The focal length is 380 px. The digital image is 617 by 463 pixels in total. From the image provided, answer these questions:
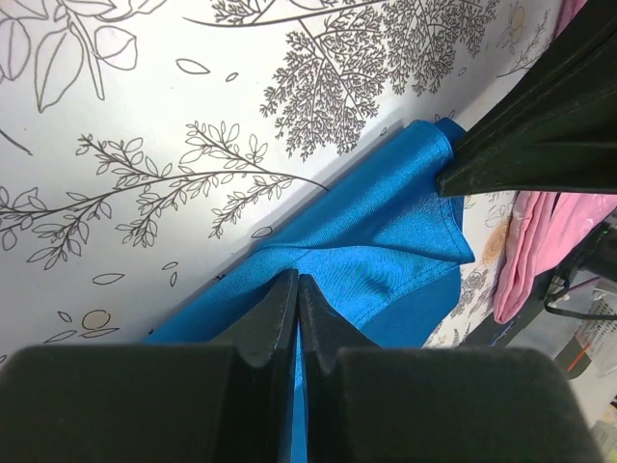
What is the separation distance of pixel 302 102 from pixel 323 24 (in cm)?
2.3

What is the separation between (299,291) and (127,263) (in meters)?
0.052

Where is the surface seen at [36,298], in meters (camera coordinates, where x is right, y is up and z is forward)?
(-0.069, -0.017, 0.097)

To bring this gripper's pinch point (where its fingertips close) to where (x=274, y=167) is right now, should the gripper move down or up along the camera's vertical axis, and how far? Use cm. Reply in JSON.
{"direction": "up", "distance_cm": 4.0}

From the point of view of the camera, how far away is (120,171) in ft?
0.315

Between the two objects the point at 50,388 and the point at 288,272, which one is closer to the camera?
the point at 50,388

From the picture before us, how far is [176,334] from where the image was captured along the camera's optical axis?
0.120 m

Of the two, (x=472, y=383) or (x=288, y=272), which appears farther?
(x=288, y=272)

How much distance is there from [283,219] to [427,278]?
100mm

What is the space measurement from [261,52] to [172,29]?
1.00 inches

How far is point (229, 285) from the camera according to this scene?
0.413 feet

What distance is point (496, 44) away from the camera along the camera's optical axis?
17.1 centimetres

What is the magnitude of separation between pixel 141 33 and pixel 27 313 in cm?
7.6

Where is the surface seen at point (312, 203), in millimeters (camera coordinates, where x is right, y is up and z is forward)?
(5, 12, 145)

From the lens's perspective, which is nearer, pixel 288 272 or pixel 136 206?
pixel 136 206

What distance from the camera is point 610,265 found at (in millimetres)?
451

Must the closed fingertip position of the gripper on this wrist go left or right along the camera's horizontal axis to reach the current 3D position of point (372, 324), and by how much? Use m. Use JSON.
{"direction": "right", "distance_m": 0.038}

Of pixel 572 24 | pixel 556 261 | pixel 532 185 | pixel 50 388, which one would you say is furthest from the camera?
pixel 556 261

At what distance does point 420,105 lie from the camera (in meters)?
0.158

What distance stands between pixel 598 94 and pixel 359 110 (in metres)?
0.074

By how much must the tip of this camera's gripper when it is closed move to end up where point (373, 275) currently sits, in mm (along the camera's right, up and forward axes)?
(35, -1, 25)

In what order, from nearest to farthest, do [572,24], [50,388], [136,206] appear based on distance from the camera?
[50,388] < [136,206] < [572,24]

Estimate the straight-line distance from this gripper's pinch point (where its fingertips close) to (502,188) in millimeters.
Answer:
93

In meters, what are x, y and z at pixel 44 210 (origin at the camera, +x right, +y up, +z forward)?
(-0.061, 0.006, 0.090)

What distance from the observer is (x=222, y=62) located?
0.099 meters

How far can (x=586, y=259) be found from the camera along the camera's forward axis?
1.549 feet

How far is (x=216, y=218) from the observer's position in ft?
0.396
